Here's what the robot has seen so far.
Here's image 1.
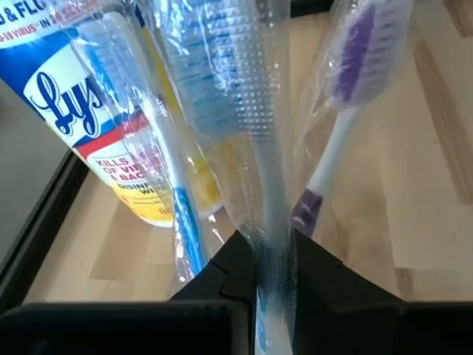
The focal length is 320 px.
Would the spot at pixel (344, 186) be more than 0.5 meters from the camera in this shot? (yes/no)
no

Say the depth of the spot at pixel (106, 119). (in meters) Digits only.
0.149

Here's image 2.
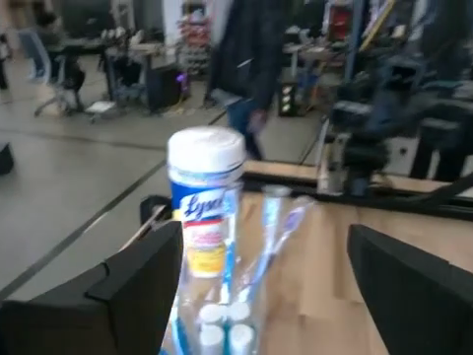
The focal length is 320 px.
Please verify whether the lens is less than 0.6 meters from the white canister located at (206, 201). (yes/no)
yes

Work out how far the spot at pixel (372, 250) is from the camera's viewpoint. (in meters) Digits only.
0.090

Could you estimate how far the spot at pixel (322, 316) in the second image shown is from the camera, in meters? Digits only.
0.443

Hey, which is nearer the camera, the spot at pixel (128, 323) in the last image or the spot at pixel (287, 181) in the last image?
spot at pixel (128, 323) in the last image

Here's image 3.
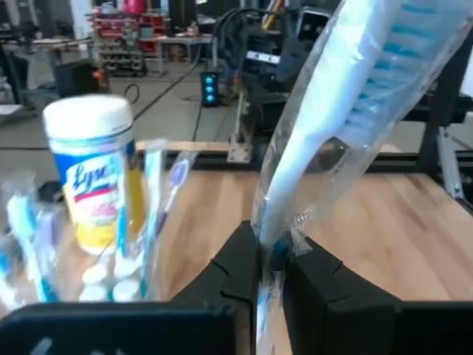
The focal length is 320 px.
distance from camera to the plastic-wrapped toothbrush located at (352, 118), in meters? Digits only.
0.087

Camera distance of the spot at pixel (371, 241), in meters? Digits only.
0.521

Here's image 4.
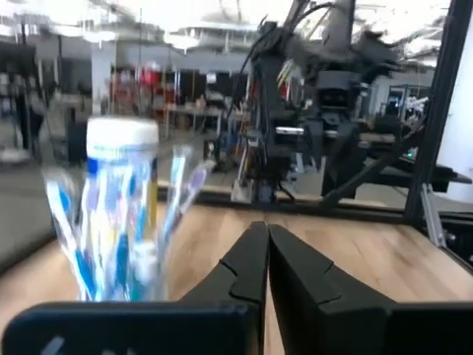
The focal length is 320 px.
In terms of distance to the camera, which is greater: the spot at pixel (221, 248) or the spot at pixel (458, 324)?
spot at pixel (221, 248)

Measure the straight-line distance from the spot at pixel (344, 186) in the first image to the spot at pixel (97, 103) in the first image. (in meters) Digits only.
0.171

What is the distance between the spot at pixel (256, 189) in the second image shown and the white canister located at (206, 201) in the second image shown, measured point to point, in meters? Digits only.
0.337

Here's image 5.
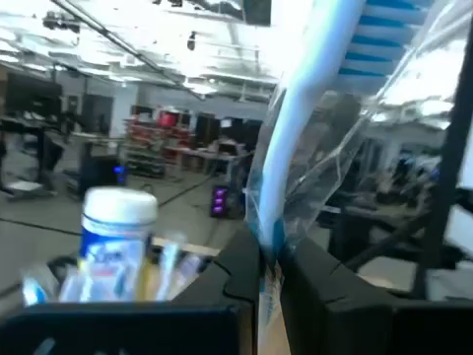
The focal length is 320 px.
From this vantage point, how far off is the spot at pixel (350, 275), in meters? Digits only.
0.069

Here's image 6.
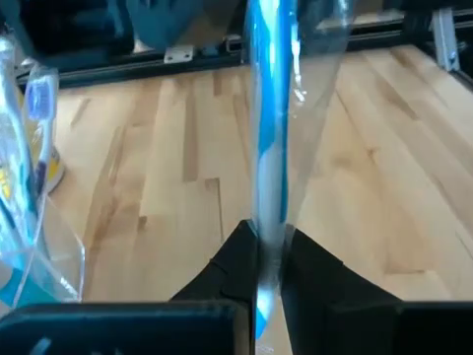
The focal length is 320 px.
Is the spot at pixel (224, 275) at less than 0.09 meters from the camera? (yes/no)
yes

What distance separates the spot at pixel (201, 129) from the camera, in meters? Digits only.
0.461

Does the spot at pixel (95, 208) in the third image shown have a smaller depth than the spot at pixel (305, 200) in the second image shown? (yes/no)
yes

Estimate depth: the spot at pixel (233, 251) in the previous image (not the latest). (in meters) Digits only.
0.083

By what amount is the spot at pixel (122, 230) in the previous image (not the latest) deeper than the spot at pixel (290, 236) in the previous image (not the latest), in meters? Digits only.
0.361

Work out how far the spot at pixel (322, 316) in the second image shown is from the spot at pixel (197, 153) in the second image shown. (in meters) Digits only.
0.284

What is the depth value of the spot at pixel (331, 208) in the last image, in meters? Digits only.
0.346

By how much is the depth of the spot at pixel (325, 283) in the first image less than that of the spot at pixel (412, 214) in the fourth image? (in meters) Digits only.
0.655

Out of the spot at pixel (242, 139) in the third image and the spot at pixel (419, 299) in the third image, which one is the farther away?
spot at pixel (242, 139) in the third image

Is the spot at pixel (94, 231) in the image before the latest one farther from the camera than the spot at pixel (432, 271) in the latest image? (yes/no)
yes

